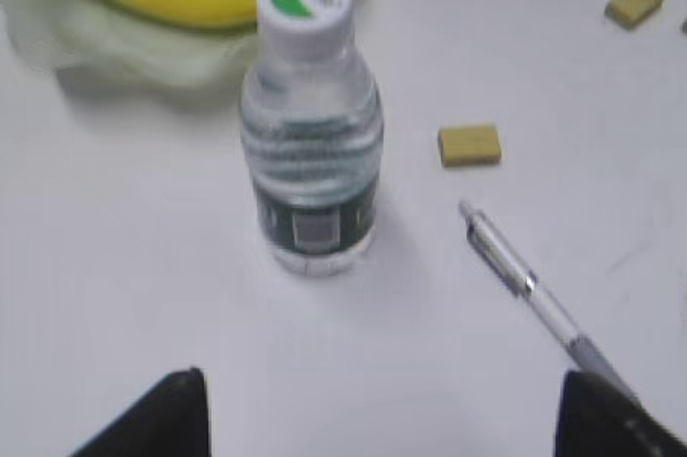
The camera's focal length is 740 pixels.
Switching this landscape shot to portrait by rotating it 90 degrees to the right, is the olive-yellow eraser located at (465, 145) below or above the bottle located at (311, 116)? Answer: below
Would lifting the olive-yellow eraser straight up in the picture leave it on the right side of the image? Answer: yes
Subtracting the camera distance of the bottle located at (311, 116) from that of the olive-yellow eraser, is the result positive or negative? Answer: positive
